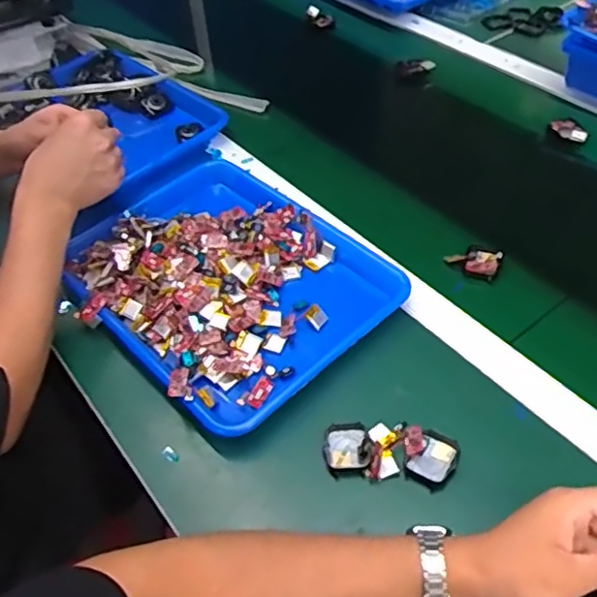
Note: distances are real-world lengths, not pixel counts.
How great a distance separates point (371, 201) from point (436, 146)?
0.449 feet

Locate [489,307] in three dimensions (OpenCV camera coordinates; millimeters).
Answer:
(189, 9, 624)

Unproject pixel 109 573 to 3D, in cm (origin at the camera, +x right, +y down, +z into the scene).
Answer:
(-12.2, 17.8, 40.8)

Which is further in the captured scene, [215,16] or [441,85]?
[215,16]

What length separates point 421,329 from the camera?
1.971ft

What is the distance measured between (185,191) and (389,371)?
0.342 metres

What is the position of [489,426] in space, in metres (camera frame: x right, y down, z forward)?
(0.164, 0.110, 0.540)

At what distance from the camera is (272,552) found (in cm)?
42.5

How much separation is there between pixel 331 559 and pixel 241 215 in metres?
0.403

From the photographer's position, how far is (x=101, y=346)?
65.0cm

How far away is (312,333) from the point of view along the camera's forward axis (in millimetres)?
611

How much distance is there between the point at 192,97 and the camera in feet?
2.929

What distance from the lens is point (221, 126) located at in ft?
2.742

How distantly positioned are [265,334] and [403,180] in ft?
1.647

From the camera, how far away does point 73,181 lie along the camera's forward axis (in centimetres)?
60.3

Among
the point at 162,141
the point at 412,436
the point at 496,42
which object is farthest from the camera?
the point at 496,42

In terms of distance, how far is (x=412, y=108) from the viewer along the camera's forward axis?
0.954 meters

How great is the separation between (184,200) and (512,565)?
531 millimetres

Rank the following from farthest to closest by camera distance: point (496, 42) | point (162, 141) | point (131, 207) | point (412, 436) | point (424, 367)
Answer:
point (496, 42) → point (162, 141) → point (131, 207) → point (424, 367) → point (412, 436)

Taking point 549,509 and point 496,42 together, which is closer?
point 549,509

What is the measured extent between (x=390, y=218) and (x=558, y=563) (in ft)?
2.357

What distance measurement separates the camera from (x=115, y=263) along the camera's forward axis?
2.107ft

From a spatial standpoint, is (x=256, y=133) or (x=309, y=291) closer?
(x=309, y=291)
